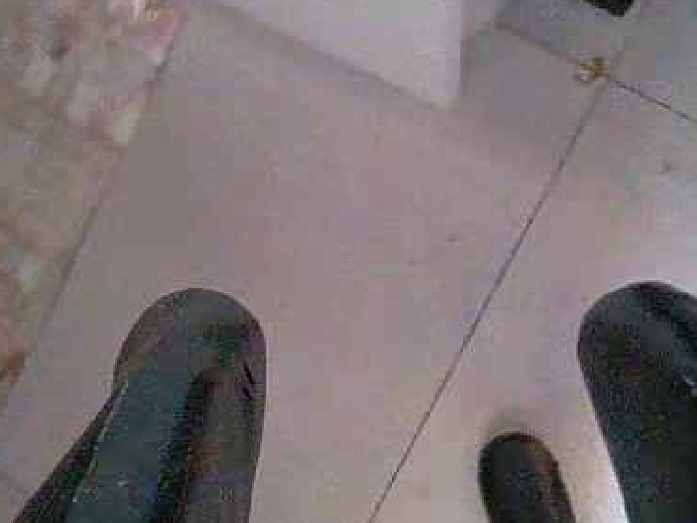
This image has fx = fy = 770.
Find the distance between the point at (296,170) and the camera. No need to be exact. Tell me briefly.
67 cm.
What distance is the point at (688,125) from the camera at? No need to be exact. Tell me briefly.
62 cm from the camera.
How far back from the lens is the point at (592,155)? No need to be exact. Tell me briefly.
63 cm from the camera.
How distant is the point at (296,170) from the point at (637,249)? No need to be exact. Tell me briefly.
About 29 cm apart.
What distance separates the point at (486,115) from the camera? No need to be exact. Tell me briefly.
Maybe 64 cm.
